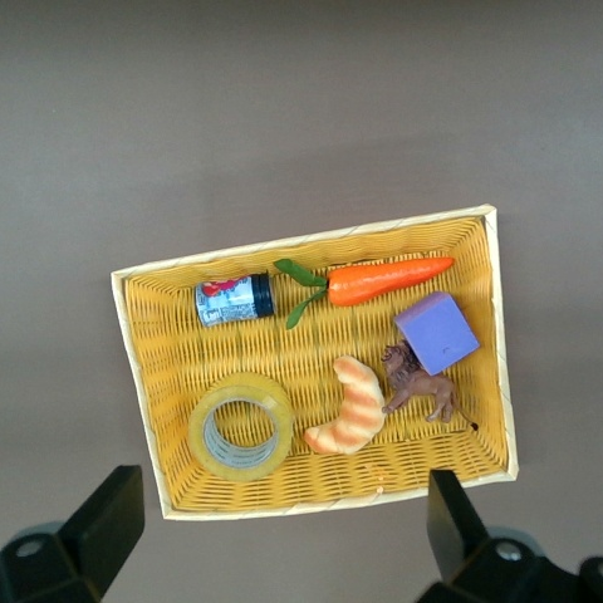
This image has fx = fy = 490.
[request] Could you tell me whether the yellow basket would fit into a gap 800 mm wide?
[reply] Yes.
[request] Verify: width of the tape > 200 mm?
[reply] No.
[request] what is distance of the tape to the camera
Answer in mm. Digits only.
[reply] 550
[request] depth of the croissant
Answer in mm. Digits only.
[reply] 532
